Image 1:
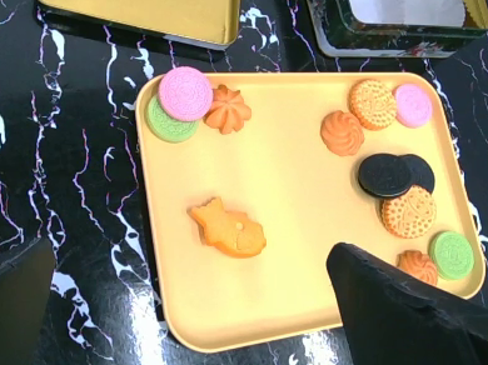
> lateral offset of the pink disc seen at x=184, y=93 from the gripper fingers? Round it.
Laterally, the pink disc seen at x=184, y=93 lies away from the gripper tips by 1 cm left.
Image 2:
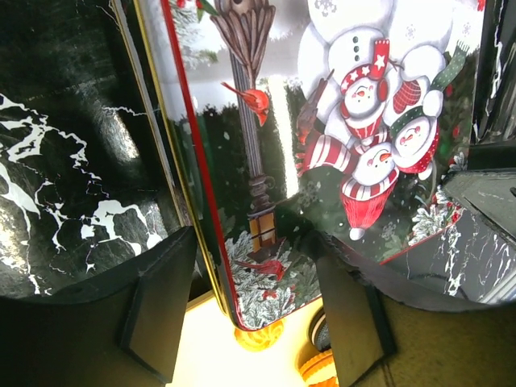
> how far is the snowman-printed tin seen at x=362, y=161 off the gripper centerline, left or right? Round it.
To be in line with the snowman-printed tin seen at x=362, y=161, the fingertips should slide 5 cm right.
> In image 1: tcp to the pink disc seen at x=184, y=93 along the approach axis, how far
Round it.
Moving straight along its axis, the tool tip reaches the level of the pink disc seen at x=184, y=93 after 23 cm.
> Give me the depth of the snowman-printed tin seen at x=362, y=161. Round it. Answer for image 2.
The distance from the camera to the snowman-printed tin seen at x=362, y=161 comes out to 15 cm.
